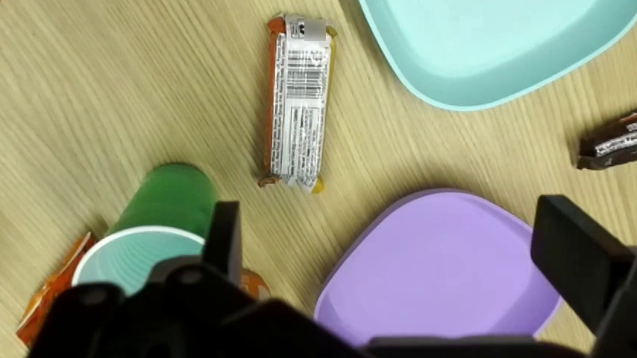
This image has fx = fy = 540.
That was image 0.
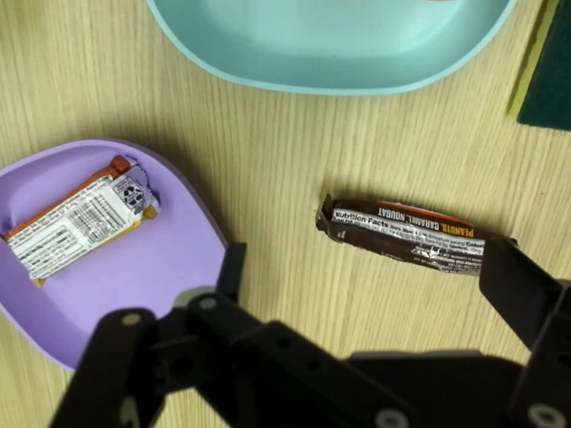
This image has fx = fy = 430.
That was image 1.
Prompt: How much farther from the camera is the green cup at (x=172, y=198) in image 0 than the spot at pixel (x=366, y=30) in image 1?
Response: 8.9 centimetres.

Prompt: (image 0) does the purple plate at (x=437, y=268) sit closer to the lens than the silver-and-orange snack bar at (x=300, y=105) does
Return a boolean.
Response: False

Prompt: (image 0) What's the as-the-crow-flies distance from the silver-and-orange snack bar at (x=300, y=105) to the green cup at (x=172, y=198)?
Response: 10.4 centimetres.

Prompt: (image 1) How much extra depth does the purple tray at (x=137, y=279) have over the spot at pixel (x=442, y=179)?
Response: 6.2 centimetres.

